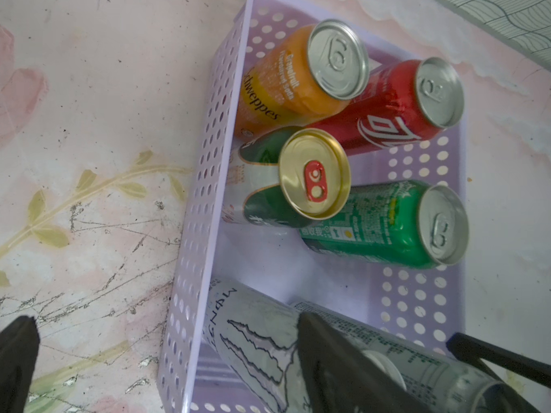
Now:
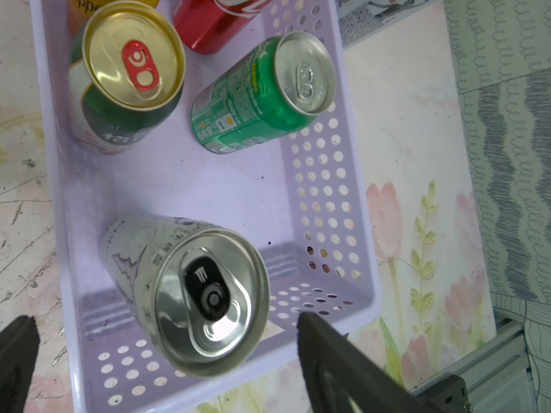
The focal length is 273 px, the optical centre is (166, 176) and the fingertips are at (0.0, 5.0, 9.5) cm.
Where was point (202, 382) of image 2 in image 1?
out of view
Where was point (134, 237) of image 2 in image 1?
[270, 319]
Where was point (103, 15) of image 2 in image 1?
[300, 134]
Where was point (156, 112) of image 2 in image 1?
[316, 221]
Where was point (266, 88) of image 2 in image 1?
[399, 223]
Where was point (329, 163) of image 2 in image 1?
[427, 301]
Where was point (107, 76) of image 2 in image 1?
[289, 179]
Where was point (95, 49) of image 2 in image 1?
[286, 156]
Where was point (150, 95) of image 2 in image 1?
[316, 206]
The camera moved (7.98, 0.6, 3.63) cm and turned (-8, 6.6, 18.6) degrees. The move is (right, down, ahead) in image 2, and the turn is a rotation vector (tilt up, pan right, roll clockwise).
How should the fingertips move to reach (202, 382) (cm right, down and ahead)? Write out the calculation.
Same point in image 1: out of view, so can't triangulate
Estimated depth ≈ 17.5 cm
Right of the camera ≈ 2.3 cm
Down from the camera ≈ 12.4 cm
From the fingertips = (right, down, depth) - fingertips = (2.3, 12.4, 17.5) - (0.0, 5.0, 9.5) = (2.3, 7.4, 8.0) cm
Would closing now pinch that exact spot? no
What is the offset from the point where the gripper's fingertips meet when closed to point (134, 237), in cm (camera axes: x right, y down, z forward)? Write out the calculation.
Same point in image 1: (270, 319)
Lens distortion: small
With the camera's turn undone = (270, 319) rotated by (8, -6.6, -18.6) degrees = (262, 238)
Shift in x = 262 - 134 = 128 px
Pixels from centre = 262 - 166 = 96 px
Depth = (focal length × move right - pixels from centre × move ahead) / shift = (273 × 7.98 - 96 × 3.63) / 128 = (2178.54 - 348.48) / 128 = 1830.06 / 128 = 14.3 cm
Right of the camera ≈ -1.7 cm
Down from the camera ≈ 3.0 cm
From the fingertips = (right, down, depth) - fingertips = (-1.7, 3.0, 14.3) - (0.0, 5.0, 9.5) = (-1.7, -2.0, 4.8) cm
Would closing now pinch that exact spot? no
